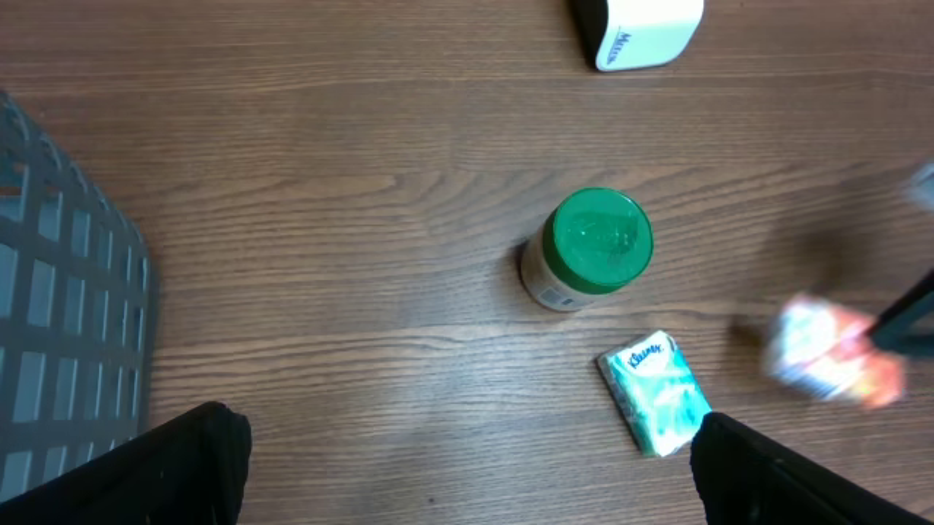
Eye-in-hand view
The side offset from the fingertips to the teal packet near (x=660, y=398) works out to 13.2 centimetres to the right.
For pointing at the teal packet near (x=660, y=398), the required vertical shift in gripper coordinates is down.
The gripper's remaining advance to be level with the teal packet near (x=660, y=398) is 18.0 centimetres.
